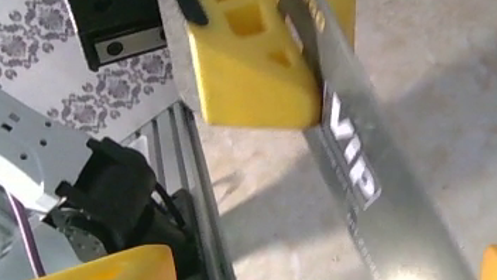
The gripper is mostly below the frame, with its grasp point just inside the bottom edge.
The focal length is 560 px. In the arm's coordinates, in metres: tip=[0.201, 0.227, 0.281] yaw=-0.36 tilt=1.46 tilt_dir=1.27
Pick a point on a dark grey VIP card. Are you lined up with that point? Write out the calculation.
Dark grey VIP card: pixel (411, 255)
Going straight down, the gripper lands: below the picture
Gap right in the picture ~ 0.007 m
Gap up in the picture ~ 0.018 m
Picture right, in the arm's axes = (cos(yaw), sin(yaw)) = (cos(-0.36), sin(-0.36)) = (0.936, -0.352)
Picture up, in the arm's axes = (-sin(yaw), cos(yaw)) = (0.352, 0.936)
Move = gap right * picture right + gap up * picture up = 0.007 * (0.936, -0.352) + 0.018 * (0.352, 0.936) = (0.013, 0.014) m
New position = tip + move = (0.201, 0.227) + (0.013, 0.014) = (0.214, 0.241) m
Length of the move = sqrt(0.013**2 + 0.014**2) = 0.019 m
Lined up (within 0.02 m)? 0.019 < 0.02, so yes
